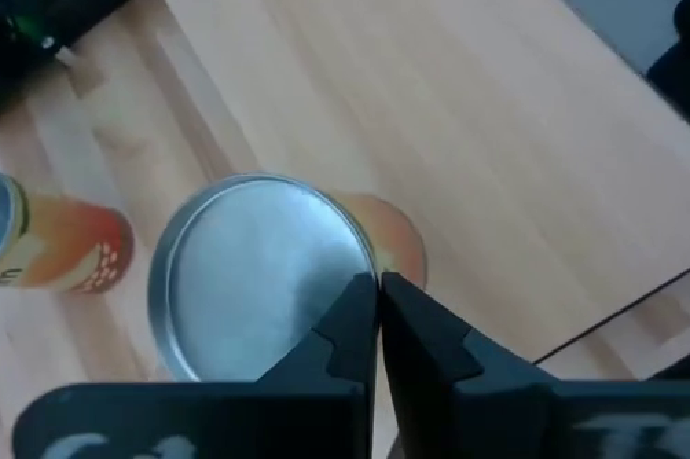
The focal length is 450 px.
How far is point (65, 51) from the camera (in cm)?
37.7
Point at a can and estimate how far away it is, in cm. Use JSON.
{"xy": [8, 237], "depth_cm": 23.7}
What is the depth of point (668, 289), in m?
0.242
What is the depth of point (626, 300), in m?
0.206
